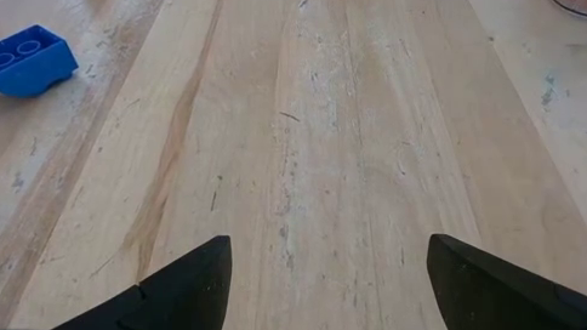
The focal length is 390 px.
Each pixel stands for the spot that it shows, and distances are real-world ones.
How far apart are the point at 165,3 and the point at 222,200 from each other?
20.3 cm

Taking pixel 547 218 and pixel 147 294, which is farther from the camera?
pixel 547 218

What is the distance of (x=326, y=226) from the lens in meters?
0.171

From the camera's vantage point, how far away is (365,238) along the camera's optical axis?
16.7 centimetres

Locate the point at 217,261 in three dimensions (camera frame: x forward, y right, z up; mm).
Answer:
(89, -17, -22)

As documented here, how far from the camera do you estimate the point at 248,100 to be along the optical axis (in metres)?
0.230

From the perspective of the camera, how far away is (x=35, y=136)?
21.2 centimetres

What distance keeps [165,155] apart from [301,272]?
95 mm

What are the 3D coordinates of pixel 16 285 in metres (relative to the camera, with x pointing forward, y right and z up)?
(0.154, -0.112, -0.049)

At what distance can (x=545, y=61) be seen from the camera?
25.0cm

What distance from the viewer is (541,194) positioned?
181 millimetres

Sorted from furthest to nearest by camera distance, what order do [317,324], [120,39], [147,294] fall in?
[120,39]
[317,324]
[147,294]

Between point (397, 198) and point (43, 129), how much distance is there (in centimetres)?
19.2

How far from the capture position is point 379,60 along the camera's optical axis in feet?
0.835

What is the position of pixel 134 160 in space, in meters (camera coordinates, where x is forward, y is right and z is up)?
(0.199, -0.081, 0.002)

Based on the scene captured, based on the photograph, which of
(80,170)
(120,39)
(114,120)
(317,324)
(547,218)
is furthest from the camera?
(120,39)

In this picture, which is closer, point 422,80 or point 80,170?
point 80,170

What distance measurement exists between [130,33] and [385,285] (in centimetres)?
24.3

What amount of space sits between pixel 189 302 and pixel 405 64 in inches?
8.56

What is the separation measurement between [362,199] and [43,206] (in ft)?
0.487

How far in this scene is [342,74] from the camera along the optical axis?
24.4 centimetres

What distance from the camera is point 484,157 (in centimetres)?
19.7

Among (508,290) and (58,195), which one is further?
(58,195)
